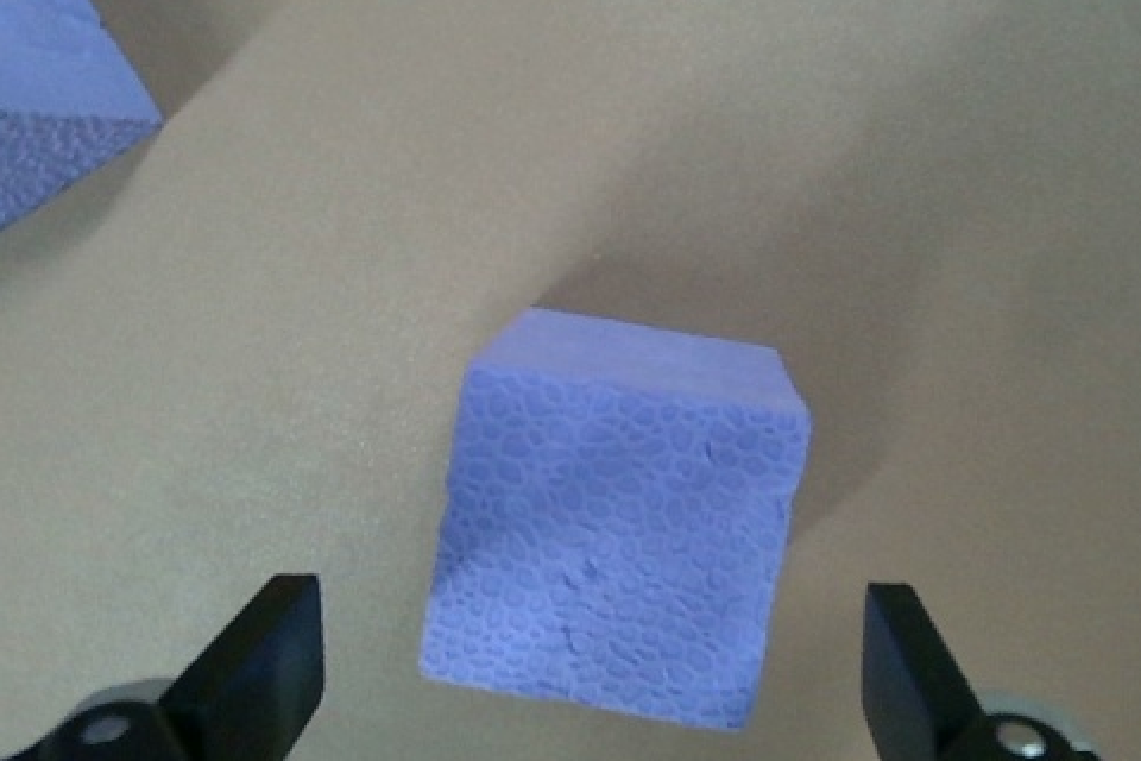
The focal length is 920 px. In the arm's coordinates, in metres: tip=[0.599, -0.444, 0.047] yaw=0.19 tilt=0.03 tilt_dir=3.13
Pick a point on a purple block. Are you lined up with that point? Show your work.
Purple block: at (616, 521)
Spot straight below the gripper: (593, 629)
Error right in the image ≈ 0.004 m
Error up in the image ≈ 0.023 m
Image right, in the arm's axes = (cos(yaw), sin(yaw)) = (cos(0.19), sin(0.19)) = (0.982, 0.189)
Image up, in the arm's axes = (-sin(yaw), cos(yaw)) = (-0.189, 0.982)
Move = error right · image right + error up · image up = 0.004 · (0.982, 0.189) + 0.023 · (-0.189, 0.982) = (0.000, 0.023) m
Goal = tip + move = (0.599, -0.444) + (0.000, 0.023) = (0.599, -0.421) m
Length of the move = √(0.000² + 0.023²) = 0.023 m
Lined up (within 0.02 m)? 0.023 ≥ 0.02, so no
